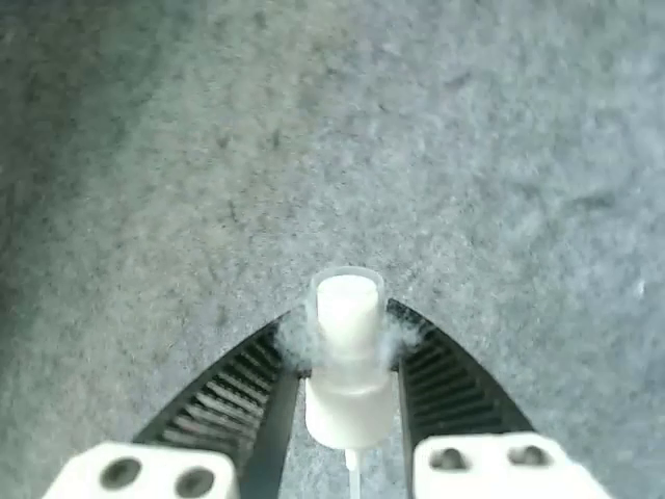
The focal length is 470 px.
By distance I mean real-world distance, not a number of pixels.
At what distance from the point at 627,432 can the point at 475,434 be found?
0.497 ft

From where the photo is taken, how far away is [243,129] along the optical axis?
228 millimetres

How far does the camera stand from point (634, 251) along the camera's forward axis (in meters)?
0.185

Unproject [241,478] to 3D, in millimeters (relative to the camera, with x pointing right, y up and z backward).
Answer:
(-15, -37, -77)

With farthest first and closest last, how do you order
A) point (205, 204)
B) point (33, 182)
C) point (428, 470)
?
point (33, 182)
point (205, 204)
point (428, 470)

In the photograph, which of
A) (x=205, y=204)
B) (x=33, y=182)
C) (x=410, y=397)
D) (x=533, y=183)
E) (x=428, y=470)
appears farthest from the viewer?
(x=33, y=182)

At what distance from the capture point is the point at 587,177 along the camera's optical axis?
7.35 inches

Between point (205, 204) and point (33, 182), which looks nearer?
point (205, 204)

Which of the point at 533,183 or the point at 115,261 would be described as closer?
the point at 533,183

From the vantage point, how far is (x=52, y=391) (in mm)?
284

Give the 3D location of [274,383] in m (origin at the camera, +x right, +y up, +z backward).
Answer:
(-0.013, -0.029, -0.103)

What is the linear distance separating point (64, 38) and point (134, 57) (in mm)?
47

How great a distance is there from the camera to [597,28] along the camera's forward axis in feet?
0.588

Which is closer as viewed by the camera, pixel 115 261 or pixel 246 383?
pixel 246 383

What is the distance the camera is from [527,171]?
0.193m

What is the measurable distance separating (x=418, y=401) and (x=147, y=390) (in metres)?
0.213

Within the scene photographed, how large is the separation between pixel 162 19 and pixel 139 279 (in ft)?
0.440

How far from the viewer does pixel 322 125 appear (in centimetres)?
21.6

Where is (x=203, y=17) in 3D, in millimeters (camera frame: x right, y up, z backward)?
(-62, 113, -227)

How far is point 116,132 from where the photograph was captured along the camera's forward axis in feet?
0.822

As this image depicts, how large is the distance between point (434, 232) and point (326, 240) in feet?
0.166

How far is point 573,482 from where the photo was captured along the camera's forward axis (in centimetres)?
7.0

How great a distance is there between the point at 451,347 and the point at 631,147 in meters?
0.131
